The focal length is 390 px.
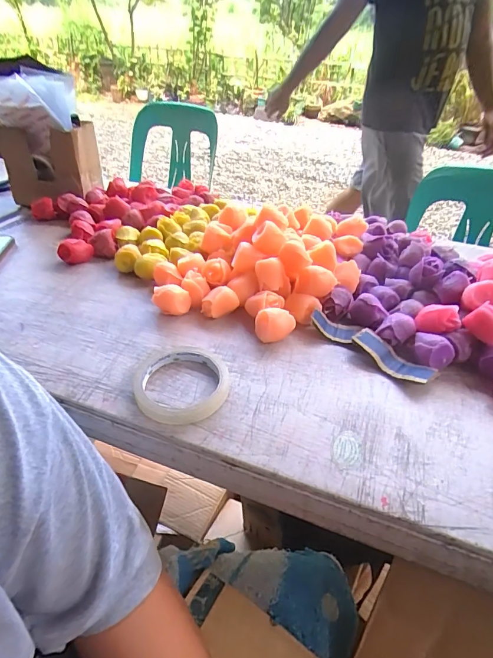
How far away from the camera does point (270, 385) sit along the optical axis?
396 mm

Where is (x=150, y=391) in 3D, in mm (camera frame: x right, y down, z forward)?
(-95, 61, 385)

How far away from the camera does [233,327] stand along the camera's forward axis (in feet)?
1.549

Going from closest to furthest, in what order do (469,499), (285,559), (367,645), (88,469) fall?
(88,469), (469,499), (367,645), (285,559)

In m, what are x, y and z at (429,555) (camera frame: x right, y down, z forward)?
(0.140, 0.173, 0.298)

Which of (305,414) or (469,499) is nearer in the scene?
(469,499)

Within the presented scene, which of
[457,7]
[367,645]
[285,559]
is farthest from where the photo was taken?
[457,7]

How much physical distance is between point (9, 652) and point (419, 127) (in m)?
1.736

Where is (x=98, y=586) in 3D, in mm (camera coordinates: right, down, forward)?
(-107, 186, 282)

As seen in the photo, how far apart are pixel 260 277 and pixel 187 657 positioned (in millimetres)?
365

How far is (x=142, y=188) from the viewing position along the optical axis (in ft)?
2.364

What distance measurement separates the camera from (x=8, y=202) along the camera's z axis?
75.6cm

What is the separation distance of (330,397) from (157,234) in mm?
374

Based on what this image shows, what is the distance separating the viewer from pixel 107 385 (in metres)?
0.388

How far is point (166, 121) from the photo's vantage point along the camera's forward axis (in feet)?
4.566

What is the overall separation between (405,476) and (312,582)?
19.0cm

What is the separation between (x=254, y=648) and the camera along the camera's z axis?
36.1 cm

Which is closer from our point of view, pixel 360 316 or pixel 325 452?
pixel 325 452

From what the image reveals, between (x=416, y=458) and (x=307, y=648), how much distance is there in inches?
8.59

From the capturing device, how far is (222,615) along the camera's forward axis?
1.240 ft

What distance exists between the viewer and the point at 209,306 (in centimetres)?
46.6

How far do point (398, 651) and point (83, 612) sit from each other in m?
0.281
